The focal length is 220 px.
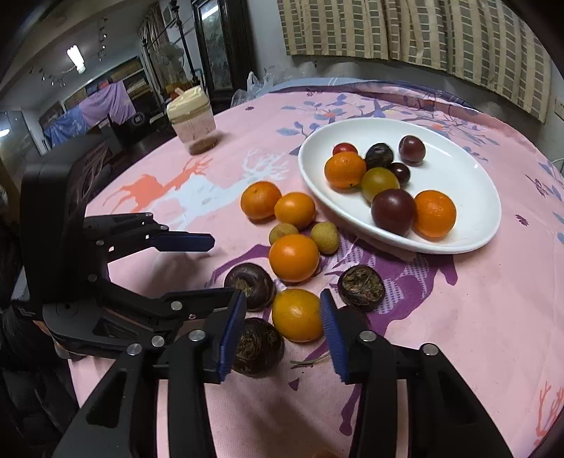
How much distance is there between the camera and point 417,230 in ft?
0.561

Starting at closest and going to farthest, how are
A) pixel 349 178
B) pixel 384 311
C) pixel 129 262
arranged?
1. pixel 384 311
2. pixel 349 178
3. pixel 129 262

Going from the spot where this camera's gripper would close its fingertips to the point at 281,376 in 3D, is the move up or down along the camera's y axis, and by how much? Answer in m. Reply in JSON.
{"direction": "down", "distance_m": 0.058}

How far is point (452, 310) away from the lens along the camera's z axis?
0.130 meters

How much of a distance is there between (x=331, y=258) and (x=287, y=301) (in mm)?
69

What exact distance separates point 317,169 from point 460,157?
22.0 centimetres

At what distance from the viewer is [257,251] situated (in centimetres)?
20.4

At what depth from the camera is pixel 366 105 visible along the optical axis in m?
0.399

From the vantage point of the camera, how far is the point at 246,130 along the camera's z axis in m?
0.395

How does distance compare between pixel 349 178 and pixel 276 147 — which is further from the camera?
pixel 276 147

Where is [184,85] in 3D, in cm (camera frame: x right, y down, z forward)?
(-115.9, -181.1, 186.3)

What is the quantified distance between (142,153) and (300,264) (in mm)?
3231

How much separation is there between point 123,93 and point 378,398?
5068 mm

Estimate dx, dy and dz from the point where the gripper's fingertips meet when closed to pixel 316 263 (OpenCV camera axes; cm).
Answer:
(2.4, -1.9, 3.3)

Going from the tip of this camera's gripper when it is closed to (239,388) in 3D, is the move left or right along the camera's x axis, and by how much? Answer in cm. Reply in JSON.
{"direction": "left", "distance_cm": 3.2}

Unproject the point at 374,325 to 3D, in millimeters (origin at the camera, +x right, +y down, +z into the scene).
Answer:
(68, 63, 142)

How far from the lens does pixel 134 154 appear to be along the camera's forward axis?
248.0 cm

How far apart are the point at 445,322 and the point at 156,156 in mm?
564

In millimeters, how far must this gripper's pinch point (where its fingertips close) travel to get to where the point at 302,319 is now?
16

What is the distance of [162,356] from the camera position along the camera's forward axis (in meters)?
0.066

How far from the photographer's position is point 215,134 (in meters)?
0.372

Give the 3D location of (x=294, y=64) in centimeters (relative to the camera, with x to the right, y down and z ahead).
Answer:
(7.4, -116.8, 109.4)

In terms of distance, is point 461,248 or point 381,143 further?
point 381,143

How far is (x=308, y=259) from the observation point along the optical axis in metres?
0.159

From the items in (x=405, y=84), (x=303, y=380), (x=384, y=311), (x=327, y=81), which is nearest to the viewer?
(x=303, y=380)

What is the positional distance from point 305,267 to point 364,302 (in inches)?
1.99
